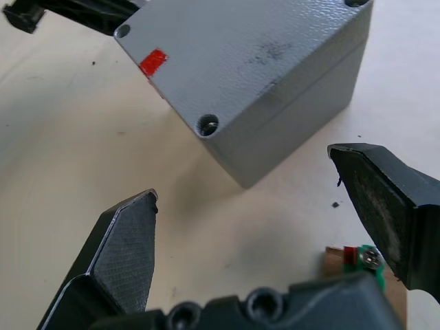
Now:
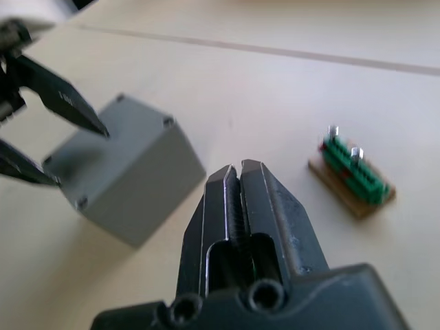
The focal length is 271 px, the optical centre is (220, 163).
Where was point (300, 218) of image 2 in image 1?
on the gripper
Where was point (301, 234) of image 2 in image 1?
on the gripper
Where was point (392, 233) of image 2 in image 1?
out of view
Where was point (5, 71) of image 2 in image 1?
out of view
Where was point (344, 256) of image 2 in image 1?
out of view
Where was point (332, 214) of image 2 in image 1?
out of view
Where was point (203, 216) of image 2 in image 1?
on the gripper
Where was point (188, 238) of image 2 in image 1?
on the gripper
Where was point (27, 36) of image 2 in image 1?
out of view
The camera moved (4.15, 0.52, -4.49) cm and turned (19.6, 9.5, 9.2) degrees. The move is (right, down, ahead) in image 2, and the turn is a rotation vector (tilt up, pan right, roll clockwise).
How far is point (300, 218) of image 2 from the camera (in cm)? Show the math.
Same point in image 1: it moves with the camera, so can't triangulate
Depth by eye ≈ 6.9 cm
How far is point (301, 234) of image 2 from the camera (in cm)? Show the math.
Same point in image 1: it moves with the camera, so can't triangulate
Depth by eye ≈ 6.4 cm
